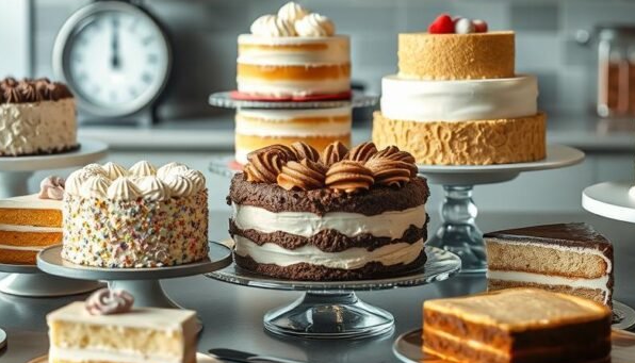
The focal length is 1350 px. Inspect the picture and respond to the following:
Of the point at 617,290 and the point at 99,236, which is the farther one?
the point at 617,290

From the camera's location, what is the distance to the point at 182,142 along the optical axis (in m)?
3.82

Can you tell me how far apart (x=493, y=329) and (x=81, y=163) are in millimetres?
1096

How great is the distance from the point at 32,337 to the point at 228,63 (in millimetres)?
2725

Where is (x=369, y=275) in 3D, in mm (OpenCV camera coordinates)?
(65, 118, 1702)

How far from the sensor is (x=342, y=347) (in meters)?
1.67

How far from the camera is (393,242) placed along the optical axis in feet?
5.63

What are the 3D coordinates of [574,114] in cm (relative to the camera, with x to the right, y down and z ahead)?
(82, -21, 433)

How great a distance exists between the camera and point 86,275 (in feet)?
5.25

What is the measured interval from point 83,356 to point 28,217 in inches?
18.4

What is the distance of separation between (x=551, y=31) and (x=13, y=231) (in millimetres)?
2783

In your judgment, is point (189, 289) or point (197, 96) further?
point (197, 96)

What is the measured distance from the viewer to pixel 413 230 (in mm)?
1748

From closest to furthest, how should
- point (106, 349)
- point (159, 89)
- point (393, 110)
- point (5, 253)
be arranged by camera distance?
1. point (106, 349)
2. point (5, 253)
3. point (393, 110)
4. point (159, 89)

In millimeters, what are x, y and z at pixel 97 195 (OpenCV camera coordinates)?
(-264, 17, 1615)

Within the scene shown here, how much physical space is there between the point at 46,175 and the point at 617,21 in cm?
189

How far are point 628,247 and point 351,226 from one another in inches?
33.6

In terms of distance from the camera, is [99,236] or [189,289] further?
[189,289]

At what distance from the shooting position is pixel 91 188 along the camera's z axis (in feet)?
5.34

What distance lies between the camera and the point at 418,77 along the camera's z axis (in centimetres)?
231

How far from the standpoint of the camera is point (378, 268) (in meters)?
1.71

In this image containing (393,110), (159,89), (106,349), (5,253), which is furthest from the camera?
(159,89)

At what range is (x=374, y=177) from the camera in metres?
1.71
